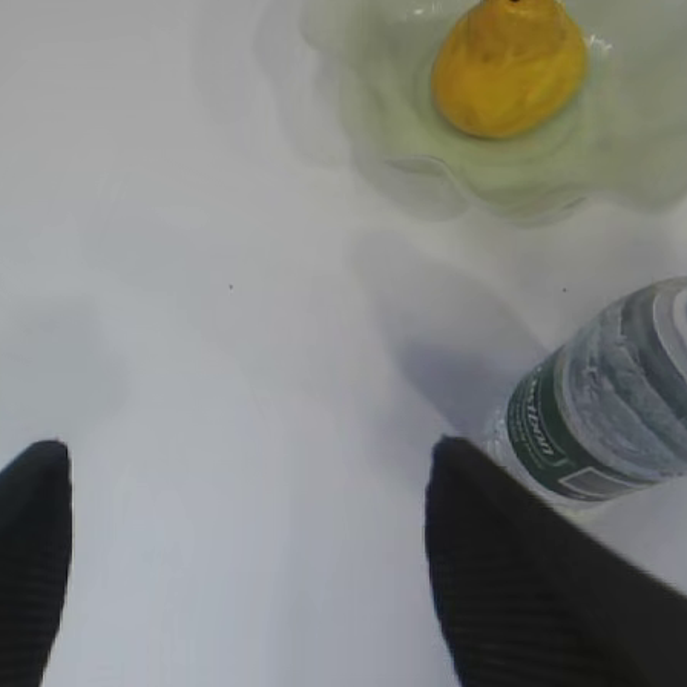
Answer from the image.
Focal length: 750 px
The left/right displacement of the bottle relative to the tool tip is 11.6 centimetres to the right.
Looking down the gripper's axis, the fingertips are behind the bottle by 10.7 centimetres.
